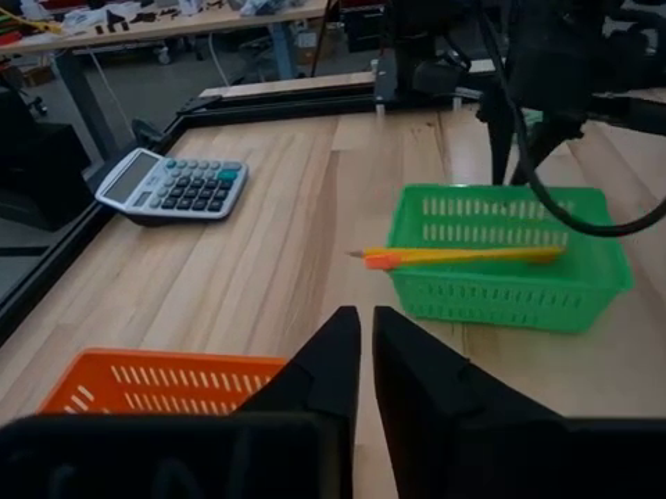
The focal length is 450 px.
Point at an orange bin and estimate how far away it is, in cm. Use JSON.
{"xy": [120, 381], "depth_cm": 29.0}
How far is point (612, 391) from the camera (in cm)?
27.2
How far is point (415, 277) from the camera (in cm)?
30.2
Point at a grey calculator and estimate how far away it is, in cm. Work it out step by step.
Pixel: (163, 189)
Edges: (103, 181), (236, 198)
Size in the image = √((236 − 103)² + (198 − 181)²) = 134 px
Physical size ≈ 15.2 cm
Depth = focal length × physical size ÷ size in the image = 450 × 15.2 ÷ 134 = 51.0 cm
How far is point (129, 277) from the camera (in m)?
0.43
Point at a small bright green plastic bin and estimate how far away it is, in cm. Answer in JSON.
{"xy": [554, 297], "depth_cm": 28.3}
